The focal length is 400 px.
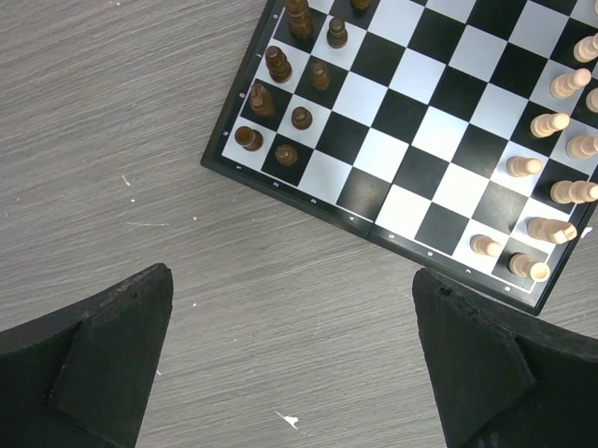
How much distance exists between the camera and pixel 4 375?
6.4 cm

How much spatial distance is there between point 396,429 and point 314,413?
0.069m

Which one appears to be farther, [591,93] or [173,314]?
[173,314]

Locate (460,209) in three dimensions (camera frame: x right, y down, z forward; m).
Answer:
(0.120, -0.011, 0.300)

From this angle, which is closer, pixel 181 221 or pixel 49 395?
pixel 49 395

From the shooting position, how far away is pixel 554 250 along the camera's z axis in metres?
0.296

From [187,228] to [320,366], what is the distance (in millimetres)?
160

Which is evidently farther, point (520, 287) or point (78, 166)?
point (78, 166)

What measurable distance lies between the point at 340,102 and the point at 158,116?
0.150 meters

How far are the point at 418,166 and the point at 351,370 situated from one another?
17.2 centimetres

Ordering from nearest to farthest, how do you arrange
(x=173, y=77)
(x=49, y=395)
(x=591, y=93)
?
(x=49, y=395)
(x=591, y=93)
(x=173, y=77)

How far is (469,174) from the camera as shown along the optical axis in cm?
29.7

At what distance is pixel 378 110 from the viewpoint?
0.300 m

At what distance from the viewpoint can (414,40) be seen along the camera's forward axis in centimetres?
29.4

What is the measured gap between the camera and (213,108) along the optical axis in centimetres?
32.7

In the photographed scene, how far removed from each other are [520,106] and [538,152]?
36mm

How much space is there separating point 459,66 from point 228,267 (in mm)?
234

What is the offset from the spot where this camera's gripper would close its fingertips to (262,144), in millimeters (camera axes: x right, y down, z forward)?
(-25, -80, 160)

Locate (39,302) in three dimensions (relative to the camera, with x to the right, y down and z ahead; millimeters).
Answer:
(-228, 70, 352)

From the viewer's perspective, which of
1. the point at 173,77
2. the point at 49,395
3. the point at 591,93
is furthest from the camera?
the point at 173,77

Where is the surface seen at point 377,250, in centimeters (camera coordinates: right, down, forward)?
(6.3, 2.1, 32.4)

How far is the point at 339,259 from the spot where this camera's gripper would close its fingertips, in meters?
0.181

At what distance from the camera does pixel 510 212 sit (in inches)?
11.67

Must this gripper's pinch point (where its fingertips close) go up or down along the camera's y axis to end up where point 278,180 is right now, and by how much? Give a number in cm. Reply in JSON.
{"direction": "up", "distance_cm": 5.2}

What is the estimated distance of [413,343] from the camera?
12.83 inches

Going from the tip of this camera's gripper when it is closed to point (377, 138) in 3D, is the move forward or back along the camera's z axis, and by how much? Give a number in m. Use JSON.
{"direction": "forward", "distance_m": 0.152}

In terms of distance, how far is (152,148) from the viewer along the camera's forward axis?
334 mm
